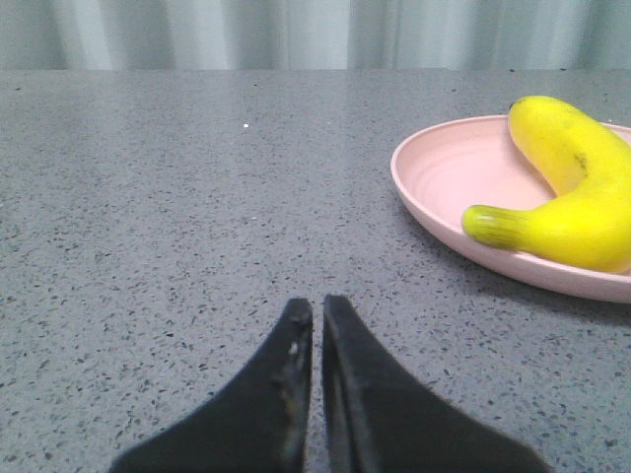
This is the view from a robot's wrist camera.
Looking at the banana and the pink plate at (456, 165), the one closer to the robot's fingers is the banana.
